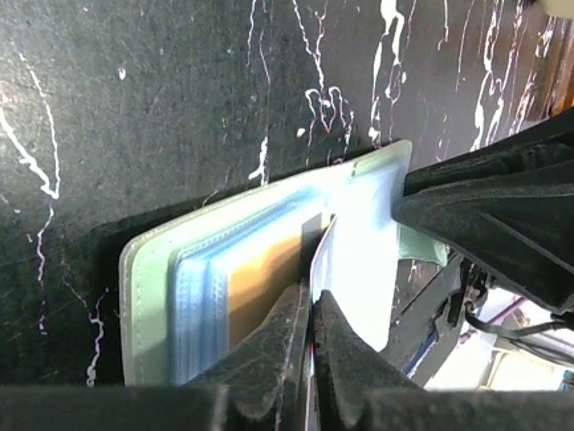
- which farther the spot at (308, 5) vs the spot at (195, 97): The spot at (308, 5).
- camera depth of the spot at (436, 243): 24 centimetres.
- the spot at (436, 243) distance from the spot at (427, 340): 19 centimetres.
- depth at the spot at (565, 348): 73 centimetres.
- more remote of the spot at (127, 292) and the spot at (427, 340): The spot at (427, 340).
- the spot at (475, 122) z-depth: 31 centimetres.
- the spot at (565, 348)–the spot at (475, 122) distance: 57 centimetres.
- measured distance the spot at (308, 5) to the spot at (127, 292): 9 centimetres.
